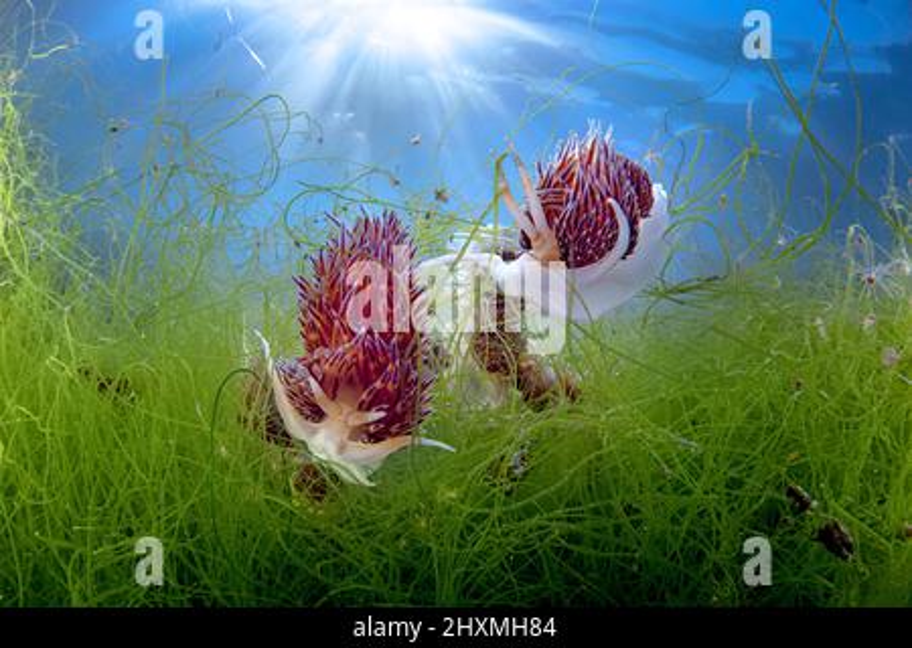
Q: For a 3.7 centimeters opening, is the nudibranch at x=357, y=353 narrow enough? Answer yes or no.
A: yes
